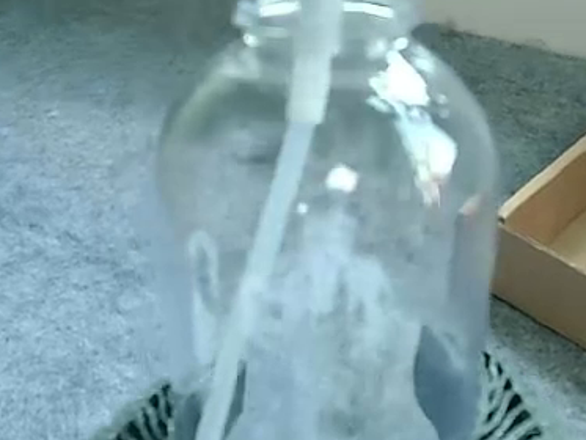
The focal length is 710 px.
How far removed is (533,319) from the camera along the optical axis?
287mm

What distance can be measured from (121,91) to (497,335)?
0.297m

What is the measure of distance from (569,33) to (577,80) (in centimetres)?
4.0

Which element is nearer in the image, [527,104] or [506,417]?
[506,417]

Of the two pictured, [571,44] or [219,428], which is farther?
[571,44]

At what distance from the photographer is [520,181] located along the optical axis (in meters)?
0.360

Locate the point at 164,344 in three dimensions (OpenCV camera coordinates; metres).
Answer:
(-0.053, 0.052, 0.299)

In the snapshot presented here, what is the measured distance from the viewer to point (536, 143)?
0.385 m

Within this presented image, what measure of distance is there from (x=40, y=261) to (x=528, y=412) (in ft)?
0.960

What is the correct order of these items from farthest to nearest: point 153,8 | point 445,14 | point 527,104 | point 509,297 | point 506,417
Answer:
point 153,8 > point 445,14 > point 527,104 > point 509,297 > point 506,417

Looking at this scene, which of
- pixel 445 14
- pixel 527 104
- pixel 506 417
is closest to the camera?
pixel 506 417

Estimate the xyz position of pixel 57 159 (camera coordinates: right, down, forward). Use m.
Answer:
(-0.132, -0.034, 0.414)

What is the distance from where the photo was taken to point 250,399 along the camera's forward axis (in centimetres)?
10.0

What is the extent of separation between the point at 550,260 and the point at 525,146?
14.0 cm

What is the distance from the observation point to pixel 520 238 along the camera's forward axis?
267 millimetres

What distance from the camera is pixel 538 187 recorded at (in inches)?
11.44

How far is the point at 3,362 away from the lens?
0.987ft

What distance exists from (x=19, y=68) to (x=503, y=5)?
0.332 m

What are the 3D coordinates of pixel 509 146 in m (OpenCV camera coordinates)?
(0.120, -0.041, 0.386)

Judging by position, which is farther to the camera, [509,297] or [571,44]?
[571,44]

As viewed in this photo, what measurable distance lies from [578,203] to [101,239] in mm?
232

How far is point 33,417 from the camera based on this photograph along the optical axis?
278 mm

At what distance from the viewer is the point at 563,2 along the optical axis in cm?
44.3
